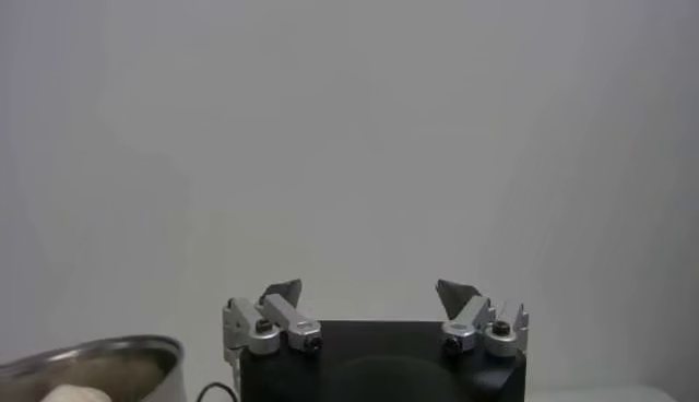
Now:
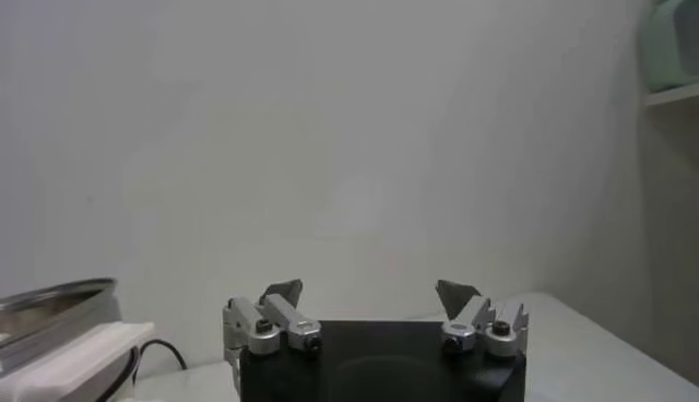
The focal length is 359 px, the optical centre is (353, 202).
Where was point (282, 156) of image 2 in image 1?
[354, 204]
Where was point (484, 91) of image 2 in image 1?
[588, 142]
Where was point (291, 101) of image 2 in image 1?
[367, 146]
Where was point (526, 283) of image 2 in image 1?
[634, 371]
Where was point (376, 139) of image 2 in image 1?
[457, 191]
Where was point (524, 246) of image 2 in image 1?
[632, 326]
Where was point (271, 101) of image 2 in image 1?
[346, 145]
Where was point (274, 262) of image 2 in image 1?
[338, 314]
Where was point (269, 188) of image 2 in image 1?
[338, 236]
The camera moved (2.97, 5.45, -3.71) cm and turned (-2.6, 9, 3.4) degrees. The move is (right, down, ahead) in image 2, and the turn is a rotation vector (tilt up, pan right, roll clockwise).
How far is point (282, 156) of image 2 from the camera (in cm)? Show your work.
In image 1: (354, 204)
Lens distortion: small
With the camera's turn undone = (354, 204) rotated by (2.6, -9, -3.4) degrees = (297, 189)
Disparity in y = 189 - 156 = 33 px
Pixels from centre = 189 - 202 = -13 px
Depth = (focal length · move down - pixels from centre · move ahead) / disparity = (359 · 5.45 - (-13) · (-3.71)) / 33 = (1956.55 - 48.23) / 33 = 1908.32 / 33 = 57.8 cm
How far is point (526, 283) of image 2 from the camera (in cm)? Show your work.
In image 1: (634, 371)
Lens distortion: small
With the camera's turn undone = (634, 371) rotated by (2.6, -9, -3.4) degrees = (556, 323)
Disparity in y = 323 - 283 = 40 px
Pixels from centre = 323 - 202 = 121 px
Depth = (focal length · move down - pixels from centre · move ahead) / disparity = (359 · 5.45 - 121 · (-3.71)) / 40 = (1956.55 - (-448.91)) / 40 = 2405.46 / 40 = 60.1 cm
